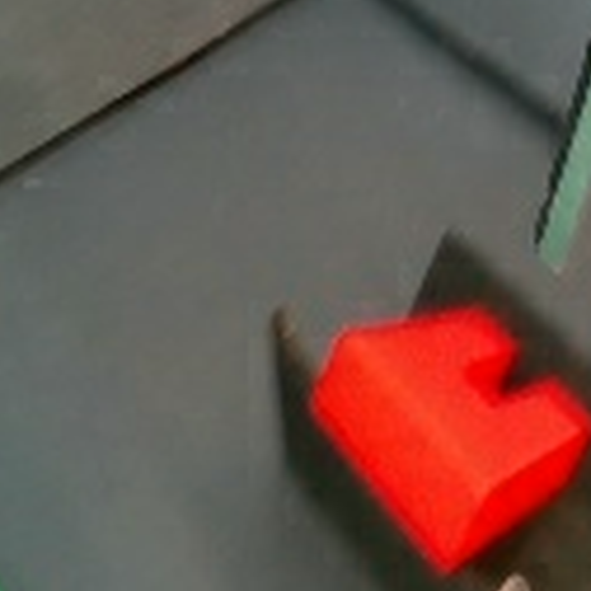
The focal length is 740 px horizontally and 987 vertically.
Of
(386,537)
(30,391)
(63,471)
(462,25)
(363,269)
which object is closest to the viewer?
(386,537)

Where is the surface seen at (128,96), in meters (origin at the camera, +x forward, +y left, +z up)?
(0.453, 0.102, 0.093)

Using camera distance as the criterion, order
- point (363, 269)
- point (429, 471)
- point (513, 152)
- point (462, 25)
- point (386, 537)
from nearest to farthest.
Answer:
point (429, 471), point (386, 537), point (363, 269), point (513, 152), point (462, 25)

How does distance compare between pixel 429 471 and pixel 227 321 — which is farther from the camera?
pixel 227 321

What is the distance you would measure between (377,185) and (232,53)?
0.130 metres

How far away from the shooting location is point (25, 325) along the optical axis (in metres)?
0.369

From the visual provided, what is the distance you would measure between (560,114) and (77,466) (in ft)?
0.964

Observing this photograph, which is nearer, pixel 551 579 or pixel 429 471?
pixel 429 471

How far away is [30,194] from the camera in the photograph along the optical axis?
0.415m

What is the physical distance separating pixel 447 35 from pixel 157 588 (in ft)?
0.998

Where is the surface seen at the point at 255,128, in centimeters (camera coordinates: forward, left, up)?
(43.4, 2.3, 7.4)

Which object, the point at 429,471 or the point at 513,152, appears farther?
the point at 513,152

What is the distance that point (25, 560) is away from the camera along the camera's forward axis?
0.310 metres

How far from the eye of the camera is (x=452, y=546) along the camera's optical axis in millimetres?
225

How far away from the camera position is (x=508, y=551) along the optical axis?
0.291m

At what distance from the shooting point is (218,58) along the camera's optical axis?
46.9cm

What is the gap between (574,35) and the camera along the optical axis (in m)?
0.410

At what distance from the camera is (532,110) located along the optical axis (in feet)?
1.420

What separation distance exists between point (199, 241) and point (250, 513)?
0.122 metres

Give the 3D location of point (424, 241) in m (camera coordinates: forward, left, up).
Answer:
(0.384, -0.068, 0.022)

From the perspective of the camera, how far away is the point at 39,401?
346 mm

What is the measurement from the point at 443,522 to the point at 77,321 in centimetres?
21.2

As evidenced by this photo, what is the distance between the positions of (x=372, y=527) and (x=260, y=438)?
0.075m
